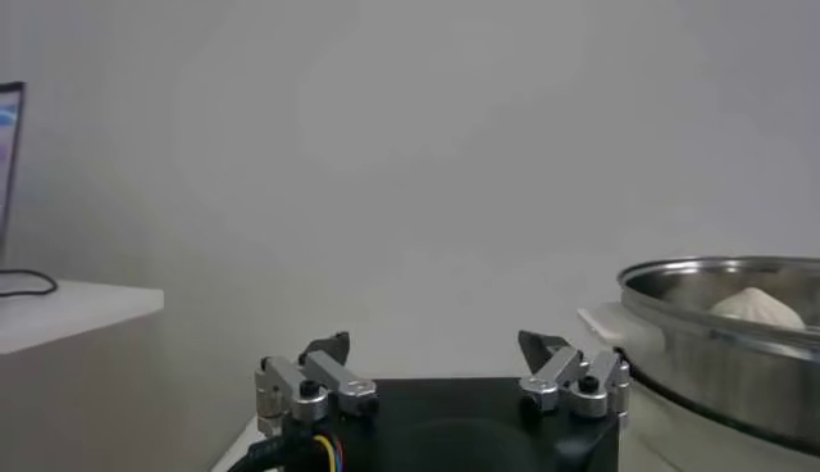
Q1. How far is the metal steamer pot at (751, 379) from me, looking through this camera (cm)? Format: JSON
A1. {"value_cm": 26.1}

